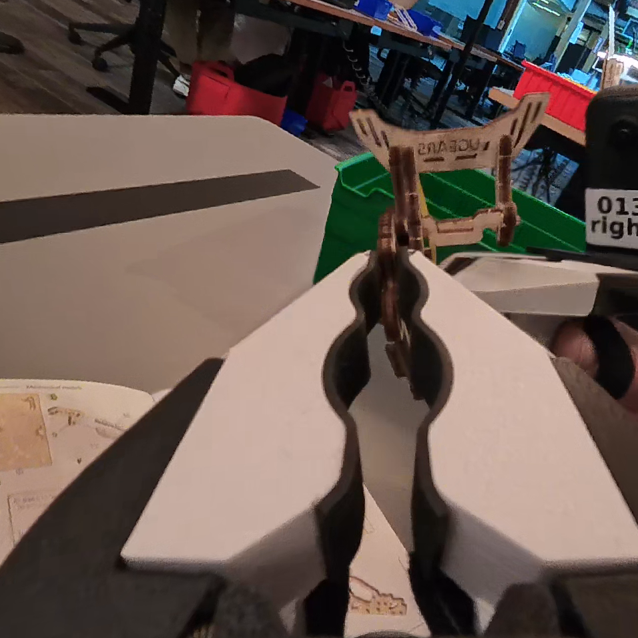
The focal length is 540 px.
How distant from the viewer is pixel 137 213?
0.453 meters

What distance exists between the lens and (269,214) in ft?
1.741

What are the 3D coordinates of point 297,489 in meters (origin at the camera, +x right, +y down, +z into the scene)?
(-0.002, 0.023, 0.073)

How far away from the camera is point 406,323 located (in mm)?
127

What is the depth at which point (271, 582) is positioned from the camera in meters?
0.068

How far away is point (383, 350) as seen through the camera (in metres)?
0.401

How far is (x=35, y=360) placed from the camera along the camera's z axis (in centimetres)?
29.7

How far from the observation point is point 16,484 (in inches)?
8.56

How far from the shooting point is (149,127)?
61.0 cm

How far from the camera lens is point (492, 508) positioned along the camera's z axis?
67 millimetres
